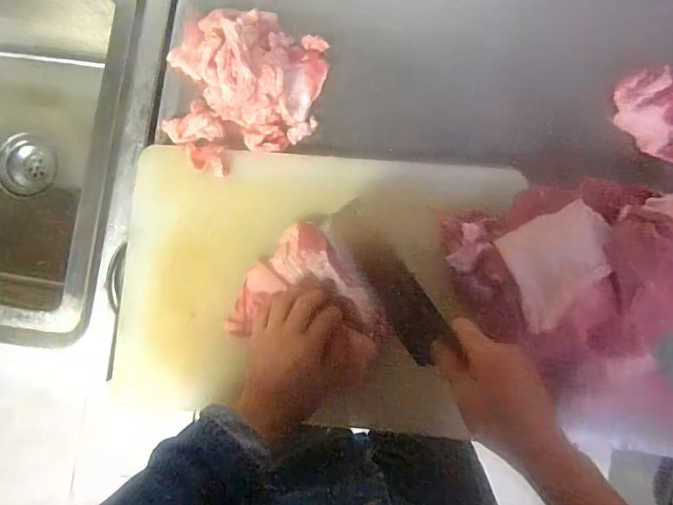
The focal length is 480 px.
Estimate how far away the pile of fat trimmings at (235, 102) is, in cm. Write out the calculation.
Endpoints: (168, 64), (329, 65)
Actual span ≈ 18.1 cm
Span in pixels = √((329 - 168)² + (65 - 64)²) = 161 px
Depth = focal length · actual span / span in pixels = 480 · 18.1 / 161 = 54.0 cm
